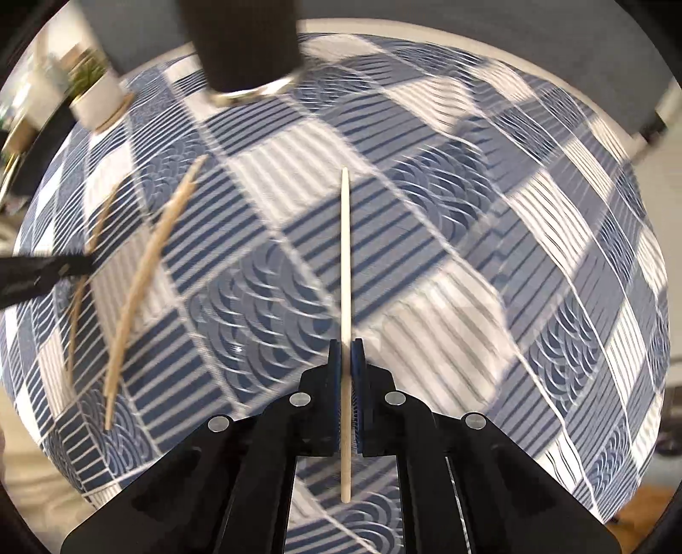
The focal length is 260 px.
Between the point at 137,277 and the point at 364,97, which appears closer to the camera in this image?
the point at 137,277

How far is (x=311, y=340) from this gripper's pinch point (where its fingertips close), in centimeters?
1.9

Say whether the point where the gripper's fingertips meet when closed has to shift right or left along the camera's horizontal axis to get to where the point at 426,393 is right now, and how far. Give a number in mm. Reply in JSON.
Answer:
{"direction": "right", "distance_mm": 45}

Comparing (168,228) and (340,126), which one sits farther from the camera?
(340,126)

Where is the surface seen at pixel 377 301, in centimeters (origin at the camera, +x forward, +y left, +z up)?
(14.2, -2.0, -0.9)

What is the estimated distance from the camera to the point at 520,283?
0.145 meters

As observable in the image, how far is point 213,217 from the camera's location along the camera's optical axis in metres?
0.156

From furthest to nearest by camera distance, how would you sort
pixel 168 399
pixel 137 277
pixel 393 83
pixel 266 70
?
pixel 393 83
pixel 266 70
pixel 137 277
pixel 168 399

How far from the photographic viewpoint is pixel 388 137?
0.174 m

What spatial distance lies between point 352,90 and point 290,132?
0.078m

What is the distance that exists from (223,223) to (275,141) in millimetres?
75

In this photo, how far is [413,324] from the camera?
0.454 feet

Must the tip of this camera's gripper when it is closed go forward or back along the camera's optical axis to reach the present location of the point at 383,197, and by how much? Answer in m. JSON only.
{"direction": "forward", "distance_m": 0.030}

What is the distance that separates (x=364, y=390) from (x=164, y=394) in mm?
127

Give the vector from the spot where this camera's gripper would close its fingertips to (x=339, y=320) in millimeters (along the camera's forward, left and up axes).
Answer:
(10, 1, 18)

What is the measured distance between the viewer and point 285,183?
162mm

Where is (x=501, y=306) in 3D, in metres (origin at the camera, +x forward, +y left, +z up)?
(0.141, -0.099, -0.013)

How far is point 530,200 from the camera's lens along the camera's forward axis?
0.530 ft

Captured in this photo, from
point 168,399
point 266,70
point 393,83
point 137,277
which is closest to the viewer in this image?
point 168,399

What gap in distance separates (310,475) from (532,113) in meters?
0.391

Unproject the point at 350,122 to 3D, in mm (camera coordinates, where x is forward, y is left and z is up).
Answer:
(178, -8, 128)

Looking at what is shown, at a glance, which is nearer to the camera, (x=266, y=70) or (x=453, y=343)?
(x=453, y=343)

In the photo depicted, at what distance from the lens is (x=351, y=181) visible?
0.162m

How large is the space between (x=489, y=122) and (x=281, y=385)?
0.272 metres

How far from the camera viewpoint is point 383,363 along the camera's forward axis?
13.3cm

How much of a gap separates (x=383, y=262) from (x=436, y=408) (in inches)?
3.45

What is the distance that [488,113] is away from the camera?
0.187 meters
